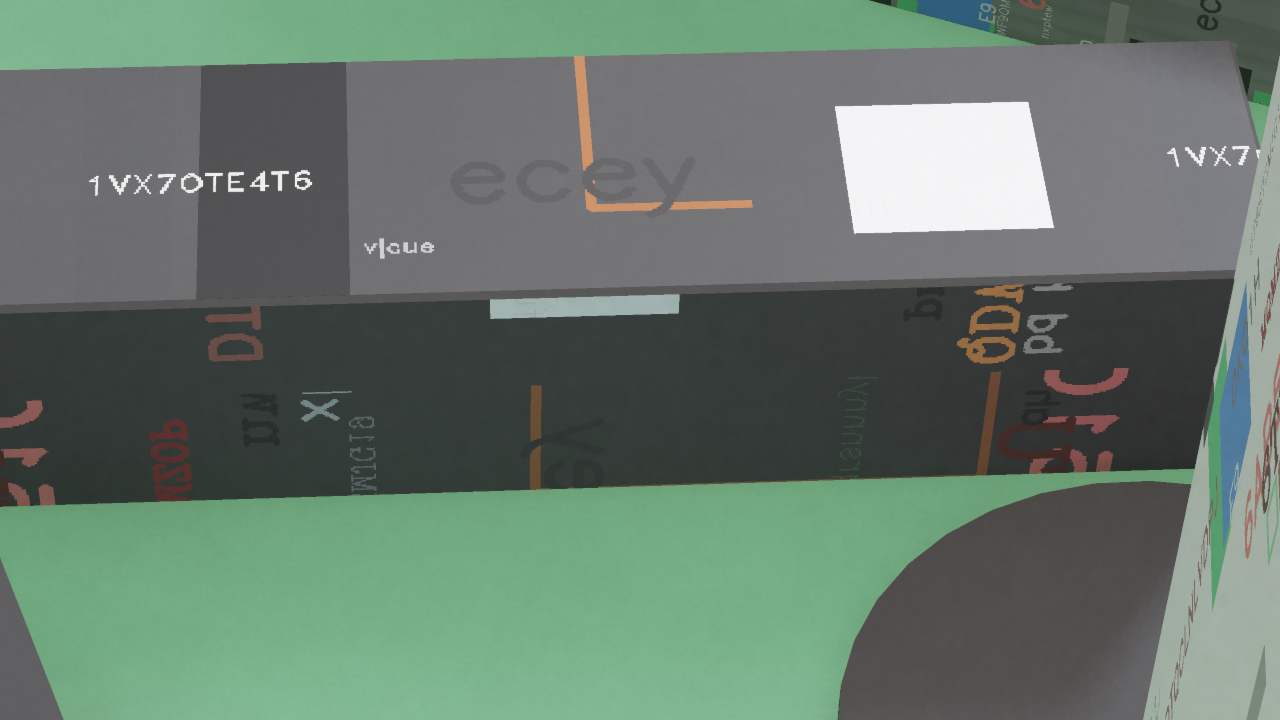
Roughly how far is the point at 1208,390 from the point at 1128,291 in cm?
2.4

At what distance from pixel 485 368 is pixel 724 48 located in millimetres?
102

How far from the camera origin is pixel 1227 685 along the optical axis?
0.30 metres

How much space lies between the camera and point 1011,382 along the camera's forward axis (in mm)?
496

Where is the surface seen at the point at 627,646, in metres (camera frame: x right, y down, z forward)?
(-0.002, 0.038, 0.488)

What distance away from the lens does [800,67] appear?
509 millimetres

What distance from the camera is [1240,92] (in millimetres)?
508

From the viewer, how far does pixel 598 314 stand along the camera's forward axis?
481mm

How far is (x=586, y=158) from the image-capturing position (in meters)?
0.50

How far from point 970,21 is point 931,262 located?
99 millimetres

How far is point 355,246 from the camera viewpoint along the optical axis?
48.3 cm

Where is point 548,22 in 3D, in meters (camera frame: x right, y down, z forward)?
(-0.014, -0.053, 0.573)

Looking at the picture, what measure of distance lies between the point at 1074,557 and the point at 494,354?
3.27 inches

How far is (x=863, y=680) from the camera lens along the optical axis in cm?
48.0

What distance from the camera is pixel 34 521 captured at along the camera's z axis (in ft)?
1.64

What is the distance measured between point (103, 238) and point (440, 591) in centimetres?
6.5

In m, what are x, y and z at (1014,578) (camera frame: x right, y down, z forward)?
(0.050, 0.029, 0.493)
